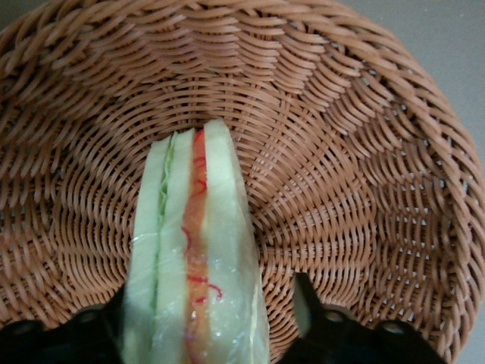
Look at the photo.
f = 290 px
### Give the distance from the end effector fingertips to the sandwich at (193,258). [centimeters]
approx 5.1 cm

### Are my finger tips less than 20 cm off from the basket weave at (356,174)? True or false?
true

